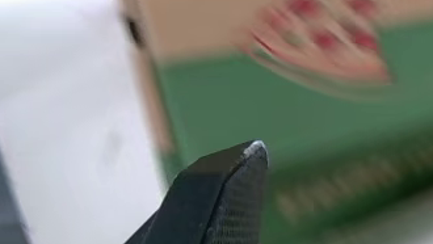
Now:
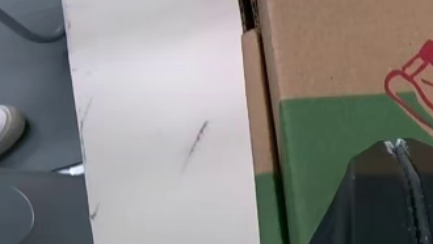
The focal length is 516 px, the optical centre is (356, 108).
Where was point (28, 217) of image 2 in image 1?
out of view
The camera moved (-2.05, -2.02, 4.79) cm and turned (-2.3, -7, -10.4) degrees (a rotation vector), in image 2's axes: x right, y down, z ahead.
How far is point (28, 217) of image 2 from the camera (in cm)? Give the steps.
Match in image 1: out of view, so can't triangulate
Depth by eye: about 33.4 cm
